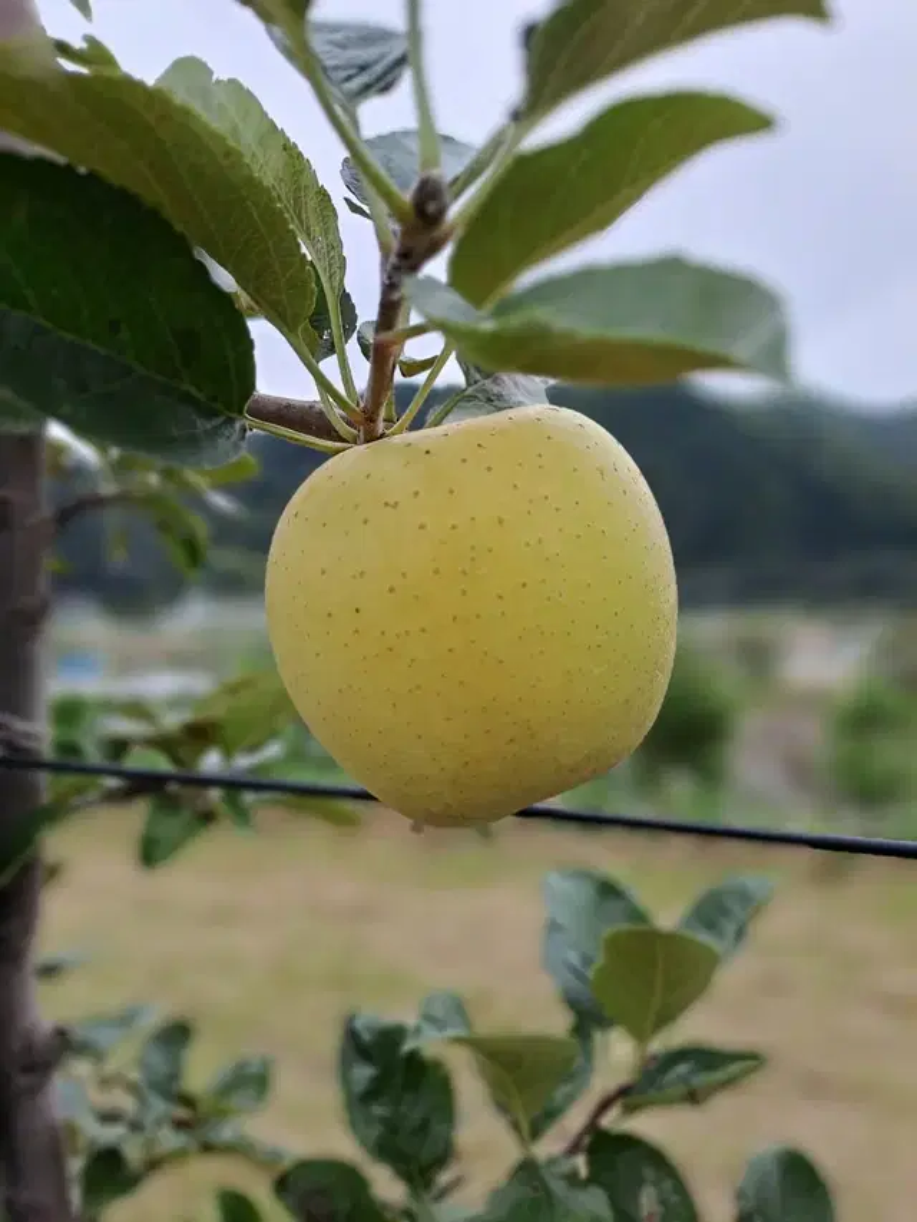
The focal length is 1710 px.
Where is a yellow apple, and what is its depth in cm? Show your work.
Location: (474, 611)
Endpoints: (320, 739), (641, 476)
Size in pixels = √((641 − 320)² + (739 − 476)²) = 415 px
Actual size ≈ 8.9 cm
Depth = focal length × actual size ÷ size in pixels = 1710 × 8.9 ÷ 415 = 36.7 cm
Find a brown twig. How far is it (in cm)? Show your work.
Location: (391, 294)
Endpoints: (363, 440), (434, 174)
Size in pixels = √((434 − 363)² + (440 − 174)²) = 275 px
Actual size ≈ 5.4 cm
Depth = focal length × actual size ÷ size in pixels = 1710 × 5.4 ÷ 275 = 33.6 cm
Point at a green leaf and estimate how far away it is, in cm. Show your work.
Location: (619, 324)
Endpoints: (416, 307), (783, 324)
Size in pixels = √((783 − 416)² + (324 − 307)²) = 367 px
Actual size ≈ 6.2 cm
Depth = focal length × actual size ÷ size in pixels = 1710 × 6.2 ÷ 367 = 28.9 cm
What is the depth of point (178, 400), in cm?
35.8
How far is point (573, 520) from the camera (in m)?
0.364
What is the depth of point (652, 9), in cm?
31.2
